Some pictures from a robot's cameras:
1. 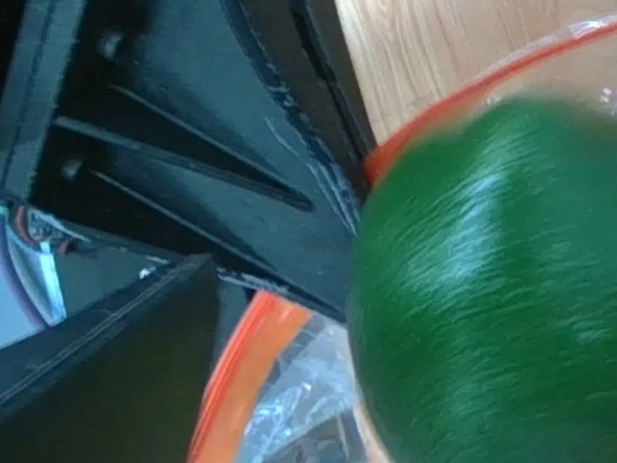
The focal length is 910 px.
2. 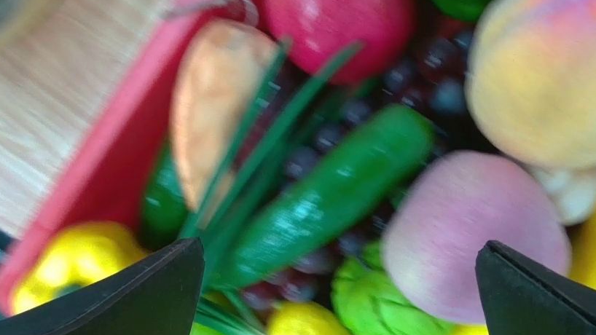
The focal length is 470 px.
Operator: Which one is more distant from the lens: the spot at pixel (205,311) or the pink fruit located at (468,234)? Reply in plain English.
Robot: The spot at pixel (205,311) is more distant.
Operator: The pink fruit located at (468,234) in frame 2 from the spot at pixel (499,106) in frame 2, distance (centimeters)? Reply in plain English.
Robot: Somewhere around 5.0 centimeters.
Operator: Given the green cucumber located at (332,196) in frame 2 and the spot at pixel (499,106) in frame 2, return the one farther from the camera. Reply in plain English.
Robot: The green cucumber located at (332,196) in frame 2, by depth.
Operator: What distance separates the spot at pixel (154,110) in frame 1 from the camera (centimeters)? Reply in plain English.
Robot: About 18.1 centimeters from the camera.
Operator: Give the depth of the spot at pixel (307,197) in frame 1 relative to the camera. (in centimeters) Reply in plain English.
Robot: 18.0 centimeters.
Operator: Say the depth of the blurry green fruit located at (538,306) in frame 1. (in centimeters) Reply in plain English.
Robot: About 12.6 centimeters from the camera.
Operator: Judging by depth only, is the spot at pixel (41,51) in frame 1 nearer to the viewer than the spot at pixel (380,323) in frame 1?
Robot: no
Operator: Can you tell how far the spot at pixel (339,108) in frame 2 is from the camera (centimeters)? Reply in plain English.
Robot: Maybe 25.5 centimeters.
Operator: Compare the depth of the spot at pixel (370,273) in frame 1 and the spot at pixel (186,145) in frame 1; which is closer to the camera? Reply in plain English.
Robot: The spot at pixel (370,273) in frame 1 sits closer.
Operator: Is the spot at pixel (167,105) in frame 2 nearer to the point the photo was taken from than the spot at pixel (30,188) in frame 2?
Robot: yes
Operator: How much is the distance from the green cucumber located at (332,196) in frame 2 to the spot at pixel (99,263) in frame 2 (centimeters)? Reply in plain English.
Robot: Estimated: 14.9 centimeters.
